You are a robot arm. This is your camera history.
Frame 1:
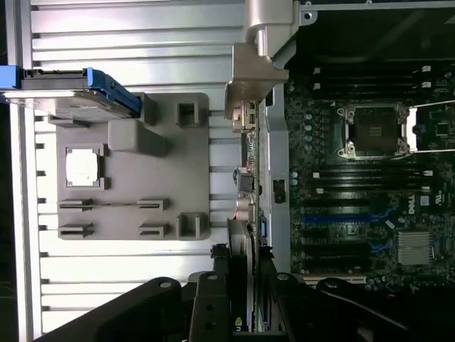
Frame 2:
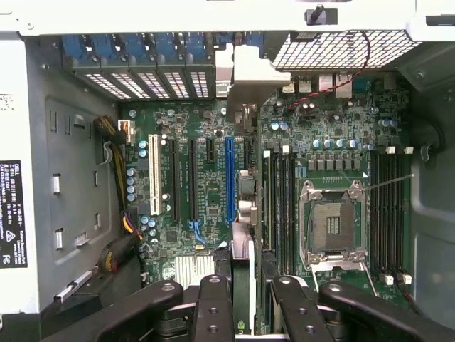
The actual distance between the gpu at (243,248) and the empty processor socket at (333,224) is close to 206 mm.
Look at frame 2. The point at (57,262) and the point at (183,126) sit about 177 mm from each other.
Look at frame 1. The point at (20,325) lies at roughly 407 mm from the camera.
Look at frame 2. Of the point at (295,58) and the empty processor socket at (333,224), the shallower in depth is the point at (295,58).
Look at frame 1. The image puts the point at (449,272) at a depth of 374 mm.
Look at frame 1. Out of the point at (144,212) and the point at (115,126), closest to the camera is the point at (115,126).
